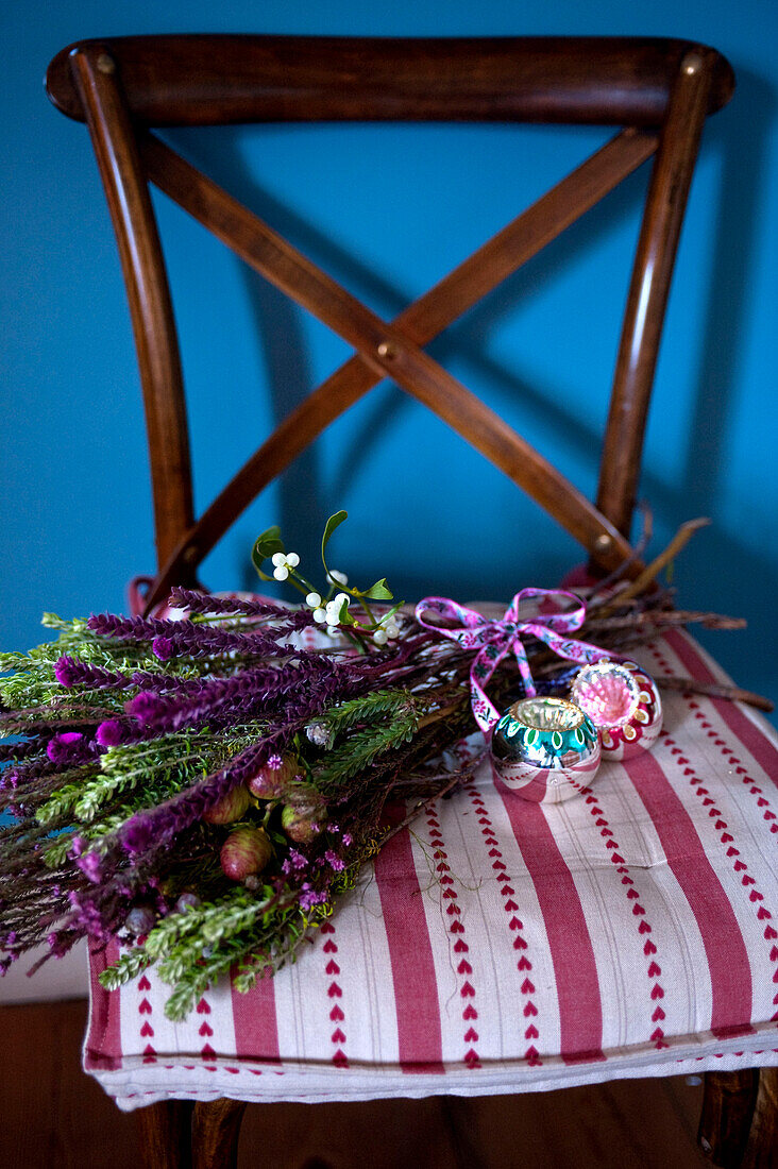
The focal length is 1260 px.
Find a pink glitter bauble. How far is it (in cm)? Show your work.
Position in the image: (619, 706)
Endpoints: (594, 662), (643, 749)
Span in the image = √((643 − 594)² + (749 − 662)²) = 100 px
Actual span ≈ 6.0 cm
Depth = focal length × actual span ÷ span in the image = 1260 × 6.0 ÷ 100 = 75.6 cm
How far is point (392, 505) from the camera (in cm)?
103.4
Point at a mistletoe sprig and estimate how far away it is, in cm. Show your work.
Position in the image: (330, 596)
Endpoints: (258, 537), (395, 638)
Span in the image = √((395 − 258)² + (638 − 537)²) = 170 px
Actual span ≈ 9.4 cm
Depth = focal length × actual span ÷ span in the image = 1260 × 9.4 ÷ 170 = 69.7 cm
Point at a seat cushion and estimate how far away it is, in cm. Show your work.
Position in the image: (514, 939)
Endpoints: (113, 1095), (777, 842)
Span in the image = √((777 − 113)² + (1095 − 842)²) = 711 px
Actual span ≈ 36.4 cm
Depth = focal length × actual span ÷ span in the image = 1260 × 36.4 ÷ 711 = 64.5 cm
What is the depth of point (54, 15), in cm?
85.6
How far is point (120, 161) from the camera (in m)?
0.837
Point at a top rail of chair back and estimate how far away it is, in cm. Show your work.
Position in the image: (392, 78)
Endpoints: (46, 82), (733, 82)
Span in the image = 733 − 46 = 687 px
Actual span ≈ 46.3 cm
Depth = focal length × actual span ÷ span in the image = 1260 × 46.3 ÷ 687 = 84.9 cm
